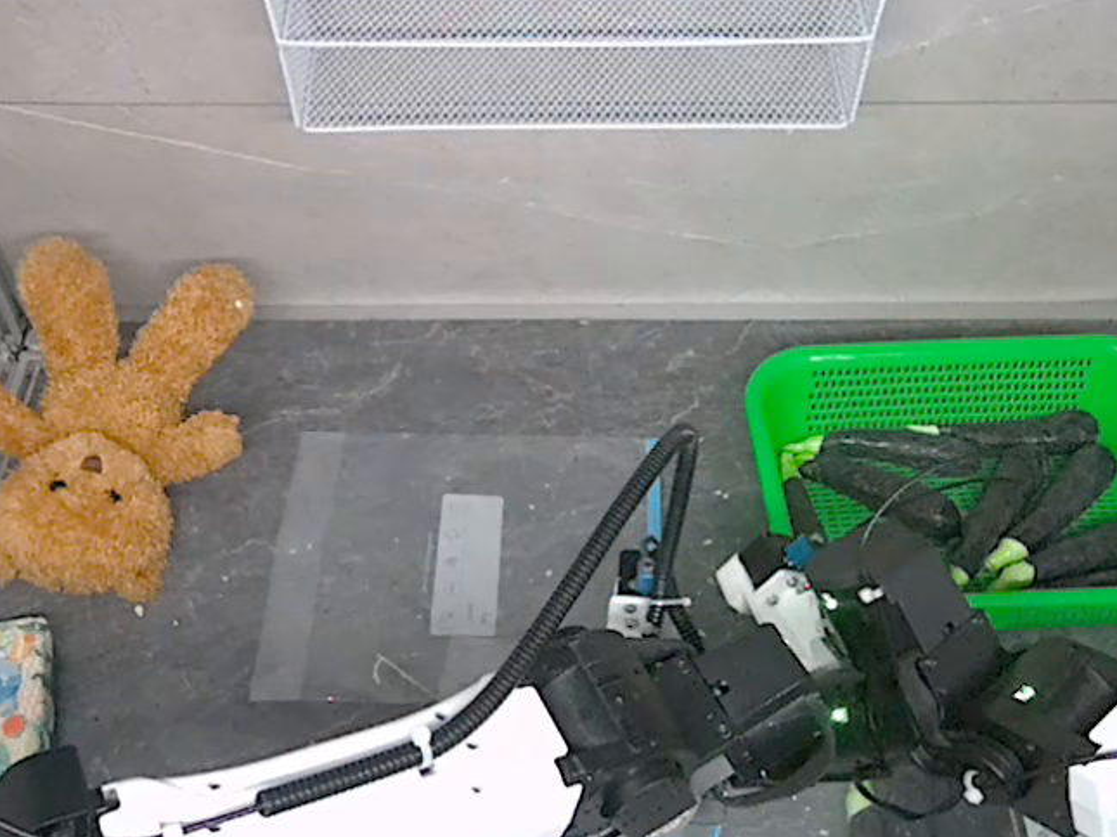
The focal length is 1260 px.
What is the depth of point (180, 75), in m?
1.062
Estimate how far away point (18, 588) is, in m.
1.012
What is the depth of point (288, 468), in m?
1.123
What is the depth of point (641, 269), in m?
1.234
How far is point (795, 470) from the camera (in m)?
1.079
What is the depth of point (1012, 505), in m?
1.051
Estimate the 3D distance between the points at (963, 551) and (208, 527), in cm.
62.9
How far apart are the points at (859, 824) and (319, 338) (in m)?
0.662
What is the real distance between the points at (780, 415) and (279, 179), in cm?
49.9
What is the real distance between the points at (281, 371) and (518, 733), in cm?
74.1
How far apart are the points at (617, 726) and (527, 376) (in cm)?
68.6
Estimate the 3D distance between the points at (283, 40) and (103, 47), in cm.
23.2
